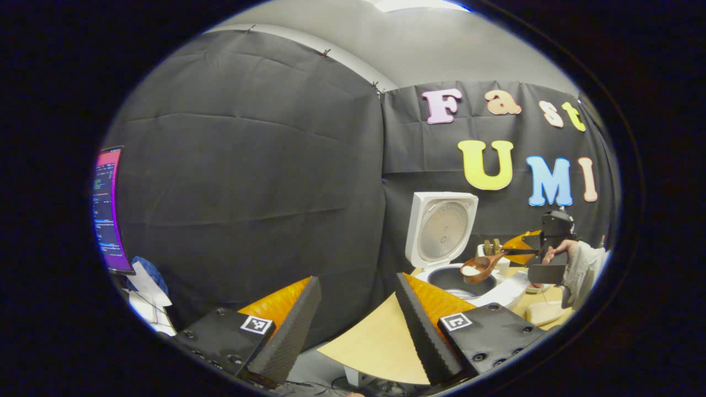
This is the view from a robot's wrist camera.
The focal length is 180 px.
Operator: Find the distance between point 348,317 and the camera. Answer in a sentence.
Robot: The distance between the lens and point 348,317 is 0.976 m.
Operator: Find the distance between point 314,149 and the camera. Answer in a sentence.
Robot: The distance between the lens and point 314,149 is 0.773 m.
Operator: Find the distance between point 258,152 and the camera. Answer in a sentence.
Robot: The distance between the lens and point 258,152 is 0.548 m.
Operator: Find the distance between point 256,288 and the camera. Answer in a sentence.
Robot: The distance between the lens and point 256,288 is 0.545 m.
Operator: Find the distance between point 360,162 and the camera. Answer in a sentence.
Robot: The distance between the lens and point 360,162 is 1.032 m.
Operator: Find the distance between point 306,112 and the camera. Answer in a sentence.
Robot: The distance between the lens and point 306,112 is 0.718 m.
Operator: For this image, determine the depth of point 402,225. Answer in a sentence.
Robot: In this image, the depth of point 402,225 is roughly 1.094 m.
